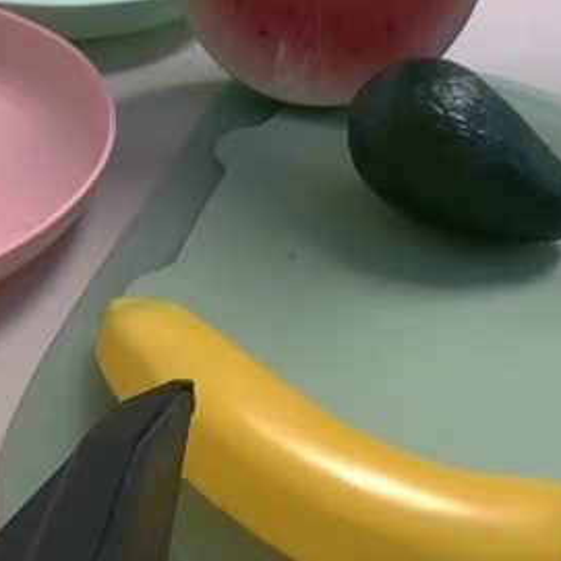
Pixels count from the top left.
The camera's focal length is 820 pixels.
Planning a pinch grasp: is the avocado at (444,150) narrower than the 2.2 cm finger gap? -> no
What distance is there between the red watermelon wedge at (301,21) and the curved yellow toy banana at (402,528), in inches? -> 8.5
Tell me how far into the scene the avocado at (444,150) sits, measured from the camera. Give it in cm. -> 28.6
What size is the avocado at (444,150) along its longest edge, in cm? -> 8.4
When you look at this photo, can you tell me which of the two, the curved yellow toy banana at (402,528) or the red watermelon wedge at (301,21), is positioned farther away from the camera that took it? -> red watermelon wedge
